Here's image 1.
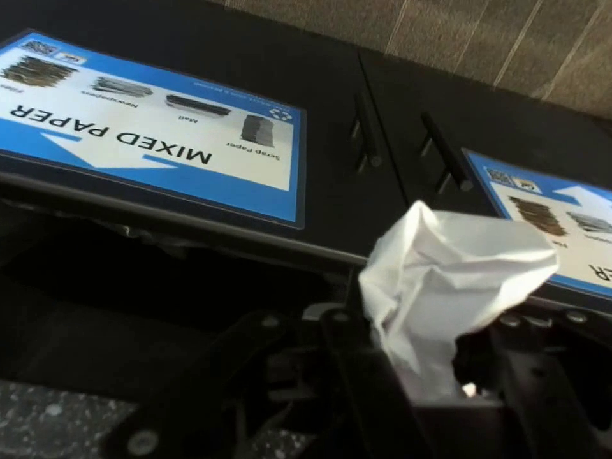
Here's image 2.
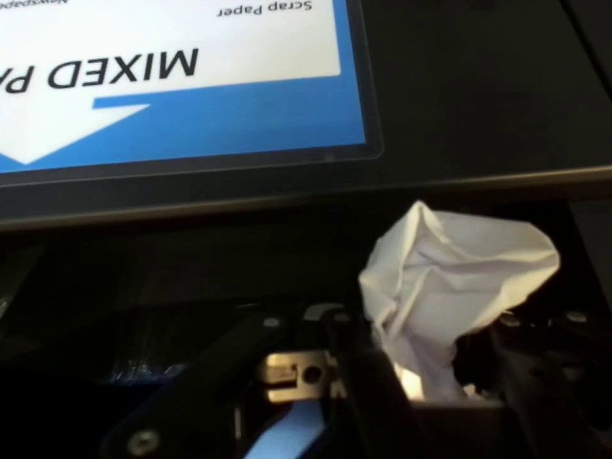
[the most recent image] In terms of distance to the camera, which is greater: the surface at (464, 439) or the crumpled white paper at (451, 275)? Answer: the crumpled white paper at (451, 275)
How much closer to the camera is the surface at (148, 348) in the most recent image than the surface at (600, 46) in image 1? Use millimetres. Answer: 311 mm
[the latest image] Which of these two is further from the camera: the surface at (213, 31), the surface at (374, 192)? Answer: the surface at (213, 31)
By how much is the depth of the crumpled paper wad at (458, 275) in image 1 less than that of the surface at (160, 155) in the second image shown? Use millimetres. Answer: 60 mm
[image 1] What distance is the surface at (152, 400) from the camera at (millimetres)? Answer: 92 mm
